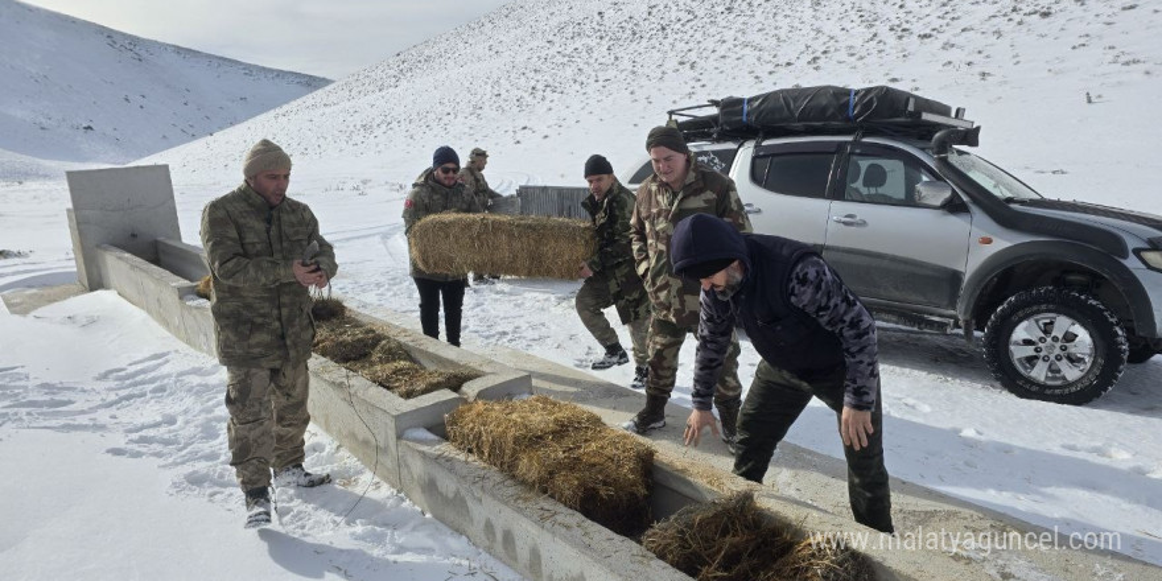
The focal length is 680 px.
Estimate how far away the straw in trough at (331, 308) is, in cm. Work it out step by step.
Opposite edges: (311, 309), (347, 309)
Actual span ≈ 30.2 cm
Span in pixels = 347 - 311 = 36 px
Depth = focal length · actual span / span in pixels = 680 · 30.2 / 36 = 570.4 cm
